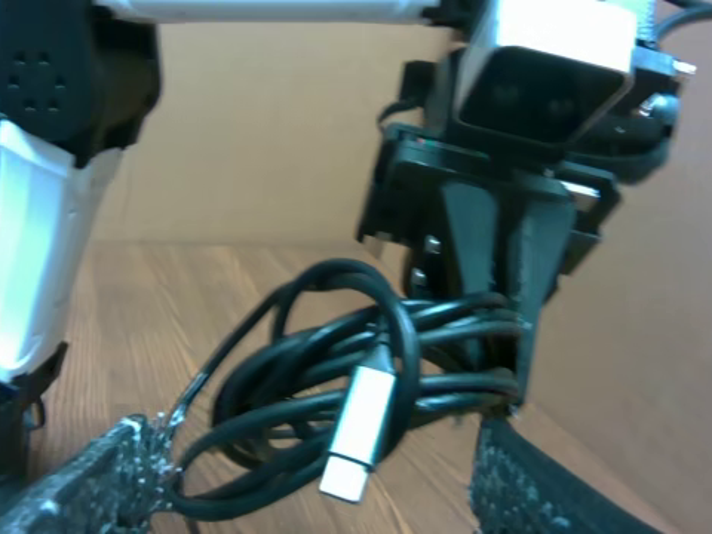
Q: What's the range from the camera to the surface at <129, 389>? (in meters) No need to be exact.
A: 0.59 m, roughly.
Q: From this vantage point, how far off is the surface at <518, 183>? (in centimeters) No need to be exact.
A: Estimated at 19 cm.
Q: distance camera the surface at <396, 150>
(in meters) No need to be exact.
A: It's 0.19 m away.
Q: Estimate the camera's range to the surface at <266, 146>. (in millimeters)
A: That's 1009 mm.
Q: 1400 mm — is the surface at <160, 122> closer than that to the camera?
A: Yes.
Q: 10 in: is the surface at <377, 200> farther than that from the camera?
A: No.
